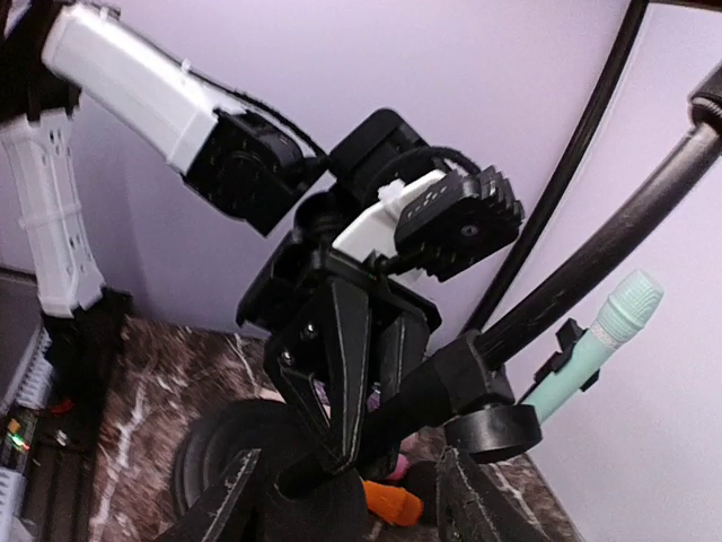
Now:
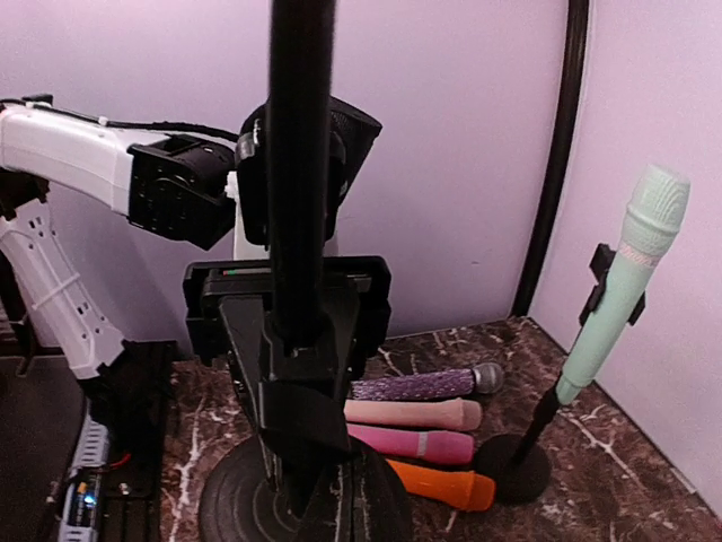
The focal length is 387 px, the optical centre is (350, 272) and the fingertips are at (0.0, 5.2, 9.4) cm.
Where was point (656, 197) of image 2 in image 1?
[635, 297]
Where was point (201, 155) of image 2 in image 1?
[278, 144]
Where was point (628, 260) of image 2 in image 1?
[598, 339]
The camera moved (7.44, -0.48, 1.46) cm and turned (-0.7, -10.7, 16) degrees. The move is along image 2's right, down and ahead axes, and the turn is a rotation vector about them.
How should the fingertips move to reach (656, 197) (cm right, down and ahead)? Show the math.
In image 1: (635, 297)
Lens distortion: too large to triangulate
Estimated depth ≈ 19.9 cm
Right of the camera ≈ 20.4 cm
Down from the camera ≈ -5.0 cm
From the fingertips = (right, down, depth) - fingertips = (20.4, -5.0, 19.9) - (0.0, 5.2, 9.4) = (20.4, -10.2, 10.5) cm
Would closing now pinch that exact spot? no
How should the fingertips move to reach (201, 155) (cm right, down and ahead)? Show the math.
In image 1: (278, 144)
Lens distortion: noticeable, but triangulation still works here
Without the rotation = (278, 144) rotated by (0.7, 10.7, -16) degrees = (318, 156)
Parallax in x = 318 - 201 = 117 px
Pixels from centre = 318 - 350 = -32 px
Depth = (focal length · move right - pixels from centre · move ahead) / parallax = (387 · 7.44 - (-32) · 1.46) / 117 = (2879.28 - (-46.72)) / 117 = 2926 / 117 = 25.0 cm
Right of the camera ≈ -10.5 cm
Down from the camera ≈ -8.2 cm
From the fingertips = (right, down, depth) - fingertips = (-10.5, -8.2, 25.0) - (0.0, 5.2, 9.4) = (-10.5, -13.4, 15.6) cm
Would closing now pinch that exact spot? no
